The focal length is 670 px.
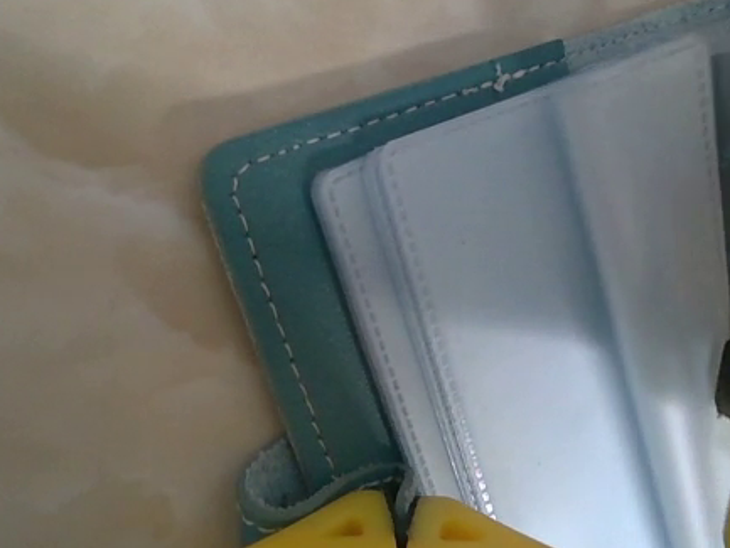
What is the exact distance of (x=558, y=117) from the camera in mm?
98

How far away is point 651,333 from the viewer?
110 millimetres

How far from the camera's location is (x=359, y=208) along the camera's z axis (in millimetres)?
88

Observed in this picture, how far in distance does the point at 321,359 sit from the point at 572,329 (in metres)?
0.042

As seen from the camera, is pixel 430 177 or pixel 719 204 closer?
pixel 430 177

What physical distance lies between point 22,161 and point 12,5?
0.017m

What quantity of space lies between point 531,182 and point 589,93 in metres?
0.017

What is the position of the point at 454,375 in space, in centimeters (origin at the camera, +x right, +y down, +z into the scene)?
(1.3, 1.5, 9.7)

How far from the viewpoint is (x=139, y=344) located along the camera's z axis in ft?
0.276

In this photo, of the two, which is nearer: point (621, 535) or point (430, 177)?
point (430, 177)

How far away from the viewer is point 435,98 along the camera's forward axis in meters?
0.093

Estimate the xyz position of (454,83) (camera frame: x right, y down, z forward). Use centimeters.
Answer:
(1.3, -2.7, 9.4)

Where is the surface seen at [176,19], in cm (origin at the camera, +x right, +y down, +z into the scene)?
(-2.3, -3.1, 8.2)

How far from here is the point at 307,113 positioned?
0.090 m

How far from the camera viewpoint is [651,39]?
107 millimetres

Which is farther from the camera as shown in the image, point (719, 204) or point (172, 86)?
point (719, 204)

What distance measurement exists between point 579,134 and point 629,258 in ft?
0.075

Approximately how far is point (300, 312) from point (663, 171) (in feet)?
0.212

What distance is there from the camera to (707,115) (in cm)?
11.1

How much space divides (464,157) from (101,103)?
0.153 ft

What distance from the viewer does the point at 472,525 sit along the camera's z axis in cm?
7.9
